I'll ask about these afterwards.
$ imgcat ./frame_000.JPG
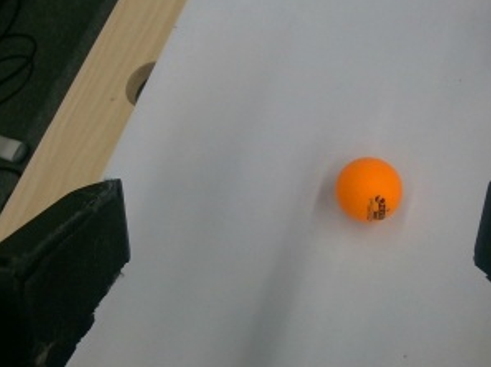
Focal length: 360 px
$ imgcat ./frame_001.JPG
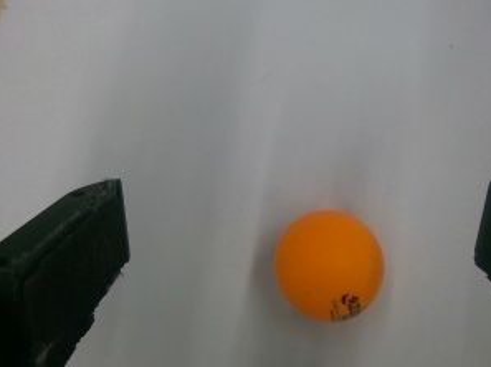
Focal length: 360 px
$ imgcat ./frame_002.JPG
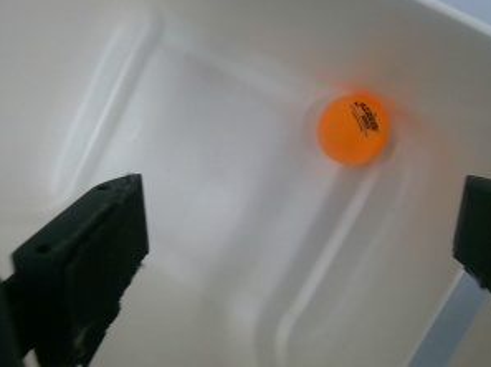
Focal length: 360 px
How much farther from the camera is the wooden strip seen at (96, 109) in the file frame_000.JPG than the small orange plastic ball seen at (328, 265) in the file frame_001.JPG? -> 22.0 centimetres
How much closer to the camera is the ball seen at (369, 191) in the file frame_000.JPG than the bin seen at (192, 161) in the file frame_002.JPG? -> 4.2 centimetres
